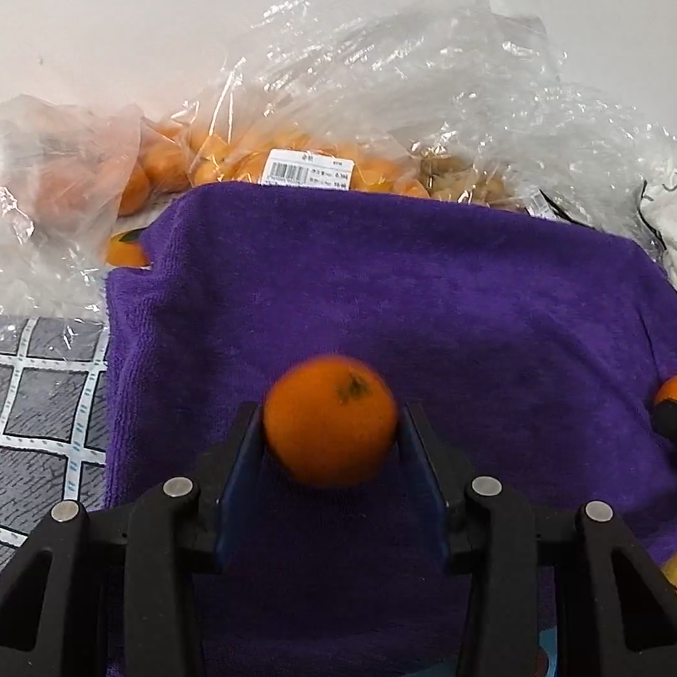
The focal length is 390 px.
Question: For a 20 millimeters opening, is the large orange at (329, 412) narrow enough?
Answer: no

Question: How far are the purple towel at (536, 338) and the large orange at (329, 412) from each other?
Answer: Around 150 millimeters.

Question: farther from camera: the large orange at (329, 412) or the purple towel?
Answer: I'd go with the purple towel.

